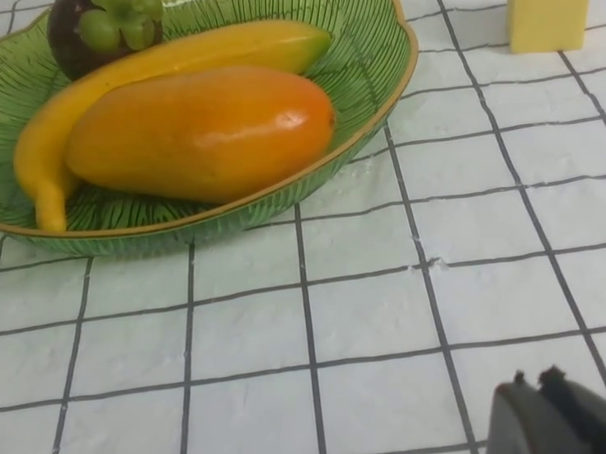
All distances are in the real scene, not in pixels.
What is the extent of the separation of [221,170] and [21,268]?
0.360ft

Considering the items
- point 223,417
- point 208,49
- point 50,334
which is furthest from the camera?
point 208,49

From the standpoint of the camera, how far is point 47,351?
30.0 centimetres

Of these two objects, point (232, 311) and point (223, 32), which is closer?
point (232, 311)

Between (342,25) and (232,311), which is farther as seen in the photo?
(342,25)

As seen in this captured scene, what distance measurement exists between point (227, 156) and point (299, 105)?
37 millimetres

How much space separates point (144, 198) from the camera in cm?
36.6

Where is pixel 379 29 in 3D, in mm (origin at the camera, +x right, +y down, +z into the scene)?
(40, -103, 400)

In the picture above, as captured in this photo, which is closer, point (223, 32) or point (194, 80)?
point (194, 80)

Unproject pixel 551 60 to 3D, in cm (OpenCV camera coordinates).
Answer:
(12.6, -8.5, 39.9)

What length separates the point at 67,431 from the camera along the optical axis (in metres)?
0.269

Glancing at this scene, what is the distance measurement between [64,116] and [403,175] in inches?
6.42

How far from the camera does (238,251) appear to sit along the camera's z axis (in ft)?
1.071

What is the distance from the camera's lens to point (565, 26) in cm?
39.5

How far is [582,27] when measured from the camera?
0.394 m

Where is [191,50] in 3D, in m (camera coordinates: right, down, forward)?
(-0.058, -0.091, 0.389)

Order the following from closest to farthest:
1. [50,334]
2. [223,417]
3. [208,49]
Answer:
[223,417] → [50,334] → [208,49]

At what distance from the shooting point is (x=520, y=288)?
0.289 m

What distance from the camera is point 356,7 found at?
0.422 m

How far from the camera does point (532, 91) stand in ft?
1.249

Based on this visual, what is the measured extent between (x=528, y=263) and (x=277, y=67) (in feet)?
0.575

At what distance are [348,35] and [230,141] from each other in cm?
14.6

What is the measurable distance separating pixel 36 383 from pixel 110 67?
0.566 feet
